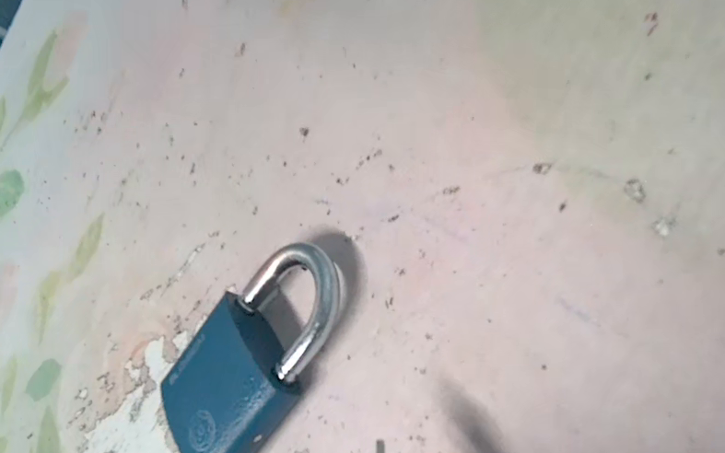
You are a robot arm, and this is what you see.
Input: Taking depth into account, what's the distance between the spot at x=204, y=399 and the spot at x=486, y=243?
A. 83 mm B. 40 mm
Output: A. 83 mm
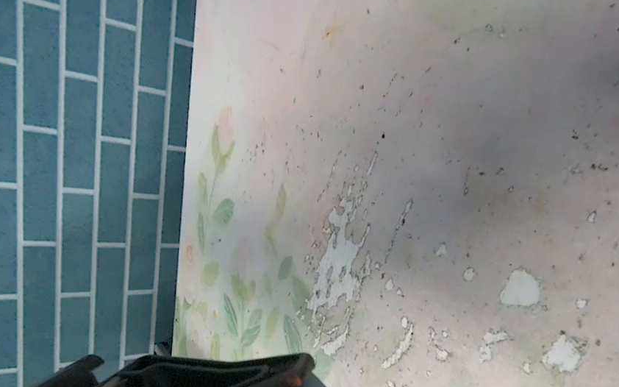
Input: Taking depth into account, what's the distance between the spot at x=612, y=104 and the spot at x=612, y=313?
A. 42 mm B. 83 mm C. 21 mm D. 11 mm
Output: B. 83 mm
